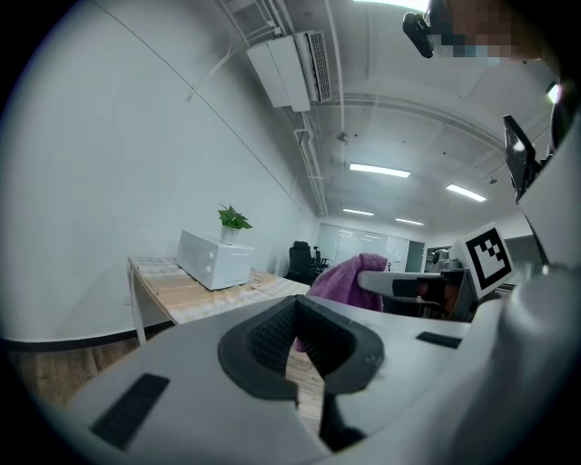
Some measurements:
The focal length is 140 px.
**Question:** How far is the microwave at (215, 259) from the cloth at (346, 277)?
**Answer:** I get 0.66 m.

**Question:** Between the spot at (257, 253) and the cloth at (346, 277), which is further from where the shot was taken?
**Answer:** The spot at (257, 253), by depth.

**Question:** depth from camera for the spot at (406, 301)
**Answer:** It's about 0.12 m away.

**Question:** At what distance from the camera does the microwave at (215, 259) appear?
**Answer:** That's 0.63 m.

**Question:** please estimate depth for the spot at (310, 139)
**Answer:** It's roughly 2.05 m from the lens.

